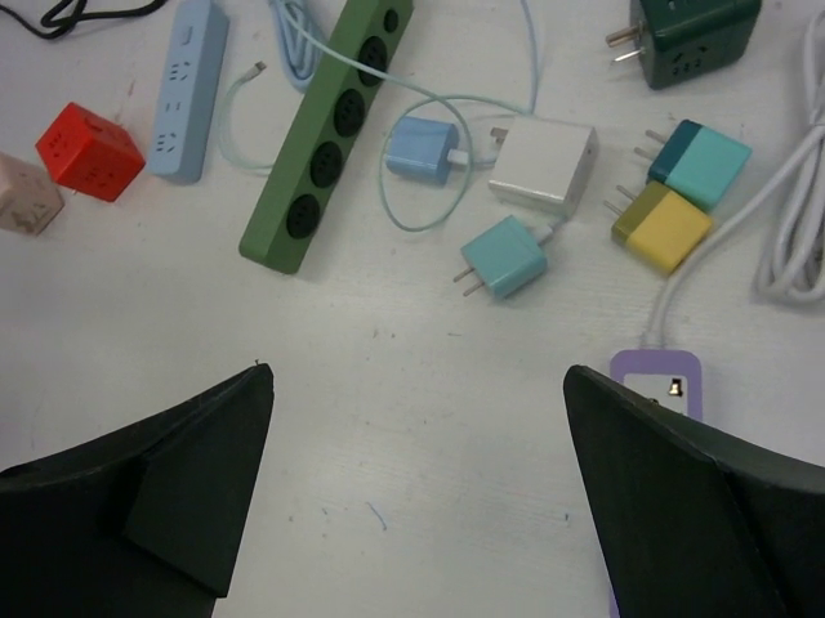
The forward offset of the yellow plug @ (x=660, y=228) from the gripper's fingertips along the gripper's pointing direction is one hundred fifty-four millimetres.
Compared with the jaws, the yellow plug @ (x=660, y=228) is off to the right.
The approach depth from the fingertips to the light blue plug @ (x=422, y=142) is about two hundred fifty millimetres.
